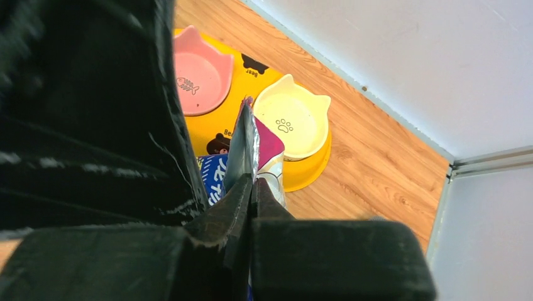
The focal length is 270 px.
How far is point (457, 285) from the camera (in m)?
0.501
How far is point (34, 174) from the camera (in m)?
0.071
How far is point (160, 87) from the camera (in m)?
0.075
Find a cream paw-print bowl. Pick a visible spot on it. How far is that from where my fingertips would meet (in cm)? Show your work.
Where the fingertips would meet: at (253, 181), depth ≈ 14.9 cm
Cream paw-print bowl: at (289, 109), depth ≈ 45.8 cm
Forward = object depth - fingertip depth = 45.8 - 14.9 = 30.9 cm
Right of the fingertips ≈ 4.9 cm
Down from the fingertips ≈ -8.5 cm
Distance = √(forward² + right² + down²) = √(30.9² + 4.9² + (-8.5)²) = 32.4 cm
